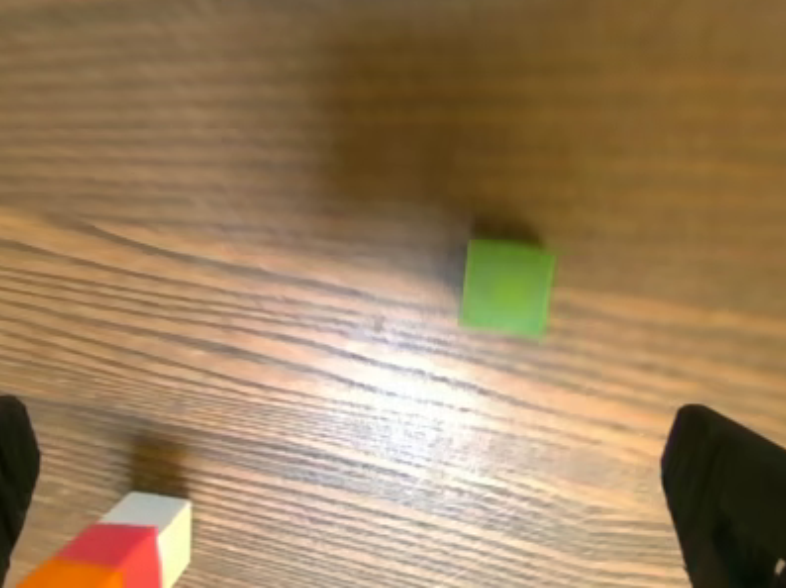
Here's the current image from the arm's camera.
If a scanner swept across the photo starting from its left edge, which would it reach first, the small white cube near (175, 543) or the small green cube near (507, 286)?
the small white cube
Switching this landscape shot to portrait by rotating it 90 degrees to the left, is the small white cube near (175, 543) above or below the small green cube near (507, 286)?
below
